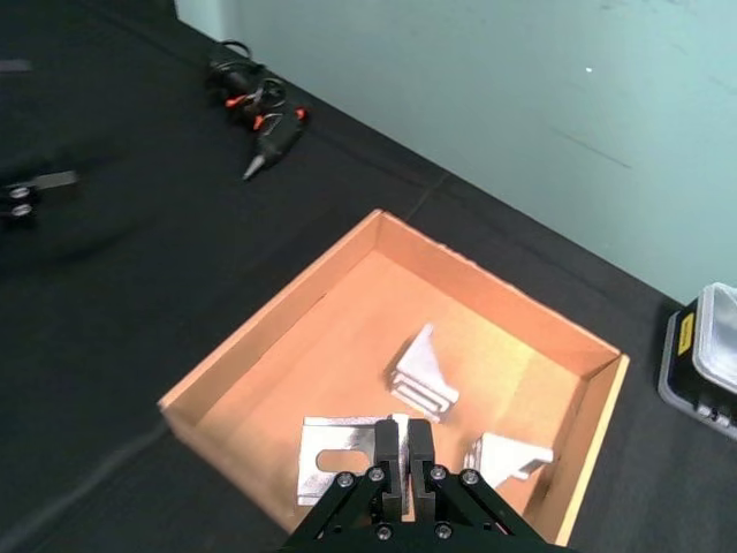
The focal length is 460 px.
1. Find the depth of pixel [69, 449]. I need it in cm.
Depth: 24.3 centimeters.
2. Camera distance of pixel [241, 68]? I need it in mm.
Roughly 435 millimeters.
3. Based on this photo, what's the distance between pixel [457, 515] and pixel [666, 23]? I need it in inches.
The distance is about 23.4 inches.
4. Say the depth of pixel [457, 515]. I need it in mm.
It's about 125 millimeters away.
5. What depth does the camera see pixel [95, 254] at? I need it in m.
Estimated at 0.326 meters.
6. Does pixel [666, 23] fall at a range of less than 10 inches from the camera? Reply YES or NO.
NO
